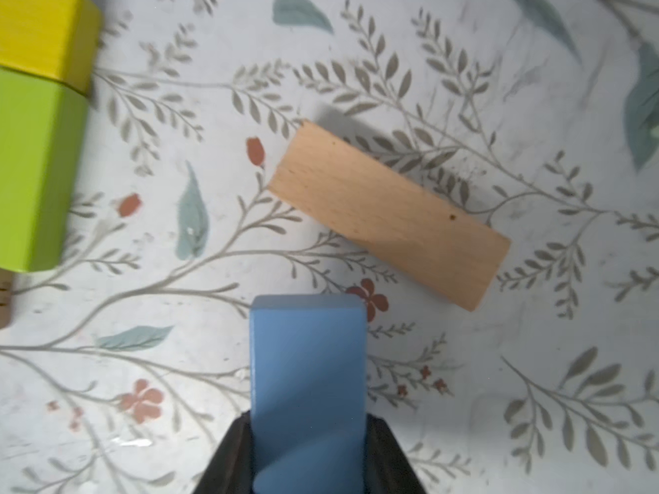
camera frame: the location of the blue block at (309,332) relative to the plain tan block at (336,185), as left/right, up/down, forward/back distances? Measure in centimetres.
0.8 centimeters left / 3.8 centimeters down / 2.5 centimeters back
Is the width of the plain tan block at (336,185) small enough for fingers that open to 4 centimeters? Reply YES or NO.
YES
